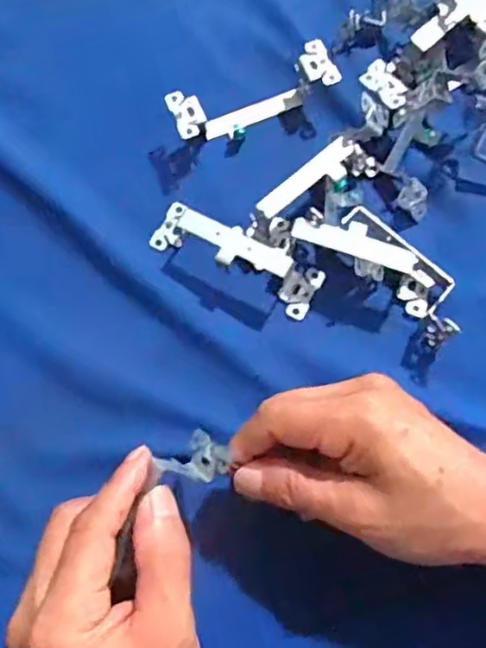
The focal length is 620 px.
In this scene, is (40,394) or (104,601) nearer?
(104,601)

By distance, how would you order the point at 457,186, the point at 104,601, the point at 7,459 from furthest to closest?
the point at 457,186
the point at 7,459
the point at 104,601

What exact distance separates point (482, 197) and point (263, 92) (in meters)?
0.156

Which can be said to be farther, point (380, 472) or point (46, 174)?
point (46, 174)

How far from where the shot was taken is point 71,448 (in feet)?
1.127

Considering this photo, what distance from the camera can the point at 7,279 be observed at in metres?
0.375

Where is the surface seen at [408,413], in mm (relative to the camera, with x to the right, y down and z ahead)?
(75, 40, 284)

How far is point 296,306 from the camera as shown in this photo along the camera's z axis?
1.213 ft

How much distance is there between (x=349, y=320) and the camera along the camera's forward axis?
36.6 cm

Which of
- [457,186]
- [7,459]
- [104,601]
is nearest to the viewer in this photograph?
[104,601]

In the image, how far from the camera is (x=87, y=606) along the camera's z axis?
0.835 feet

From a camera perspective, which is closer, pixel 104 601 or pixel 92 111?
pixel 104 601

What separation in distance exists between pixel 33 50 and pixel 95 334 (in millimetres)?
206

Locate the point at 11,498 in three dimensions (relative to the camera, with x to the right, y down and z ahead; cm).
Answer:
(-12.5, 9.4, 33.8)

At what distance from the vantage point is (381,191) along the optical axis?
390mm

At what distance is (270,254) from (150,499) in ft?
0.485

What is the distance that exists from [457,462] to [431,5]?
28.8 centimetres

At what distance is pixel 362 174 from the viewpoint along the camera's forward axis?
39.2 centimetres

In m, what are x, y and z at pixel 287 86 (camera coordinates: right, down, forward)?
(0.029, -0.157, 0.407)

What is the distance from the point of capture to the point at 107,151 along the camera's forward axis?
1.304 feet

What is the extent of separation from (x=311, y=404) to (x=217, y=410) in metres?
0.081

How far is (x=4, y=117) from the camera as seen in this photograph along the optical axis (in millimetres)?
400

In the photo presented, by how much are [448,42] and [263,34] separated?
0.121 m
